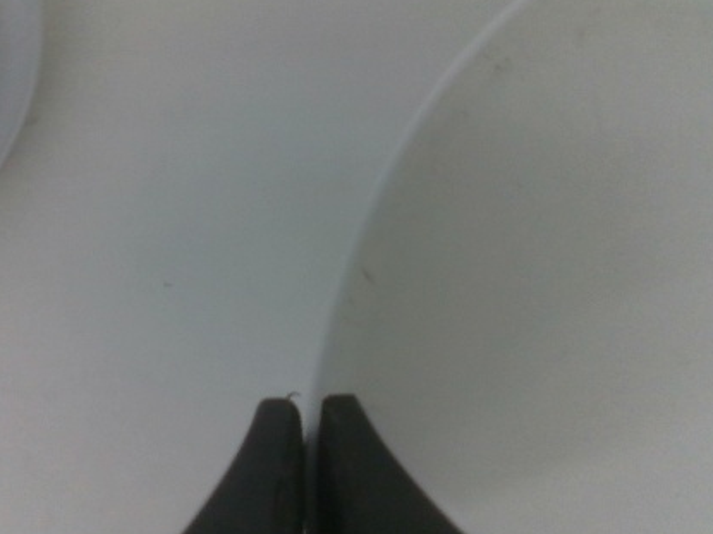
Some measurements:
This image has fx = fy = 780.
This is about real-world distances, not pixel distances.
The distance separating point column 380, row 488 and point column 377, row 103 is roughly 21.4 cm.
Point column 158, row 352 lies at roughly 24.9 cm from the camera.
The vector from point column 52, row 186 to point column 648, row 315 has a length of 18.9 cm.
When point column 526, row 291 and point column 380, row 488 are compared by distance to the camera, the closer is point column 380, row 488.
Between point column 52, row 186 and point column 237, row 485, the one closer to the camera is point column 237, row 485.
